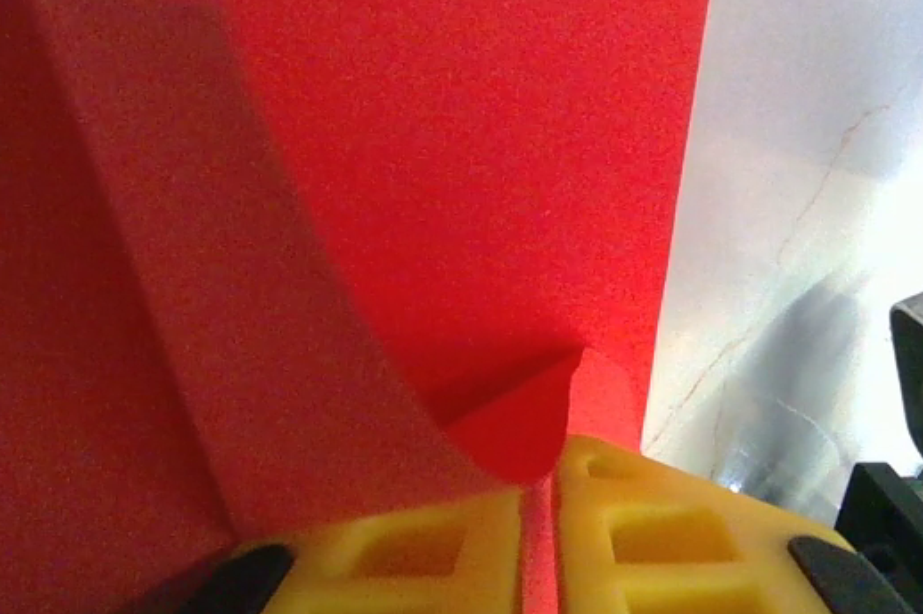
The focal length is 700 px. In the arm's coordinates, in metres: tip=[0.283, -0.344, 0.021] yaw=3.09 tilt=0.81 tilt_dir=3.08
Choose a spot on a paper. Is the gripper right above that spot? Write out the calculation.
Paper: pixel (385, 129)
Where the gripper would land: (523, 458)
Offset right in the image: about -0.017 m
Offset up in the image: about 0.051 m
Image right, in the arm's axes = (cos(yaw), sin(yaw)) = (cos(3.09), sin(3.09)) = (-0.999, 0.052)
Image up, in the arm's axes = (-sin(yaw), cos(yaw)) = (-0.052, -0.999)
Move = offset right * image right + offset up * image up = -0.017 * (-0.999, 0.052) + 0.051 * (-0.052, -0.999) = (0.014, -0.052) m
Target = tip + move = (0.283, -0.344) + (0.014, -0.052) = (0.297, -0.396) m
Distance to move = sqrt(0.014^2 + (-0.052)^2) = 0.054 m
Lined up (within 0.02 m)? 0.054 >= 0.02, so no
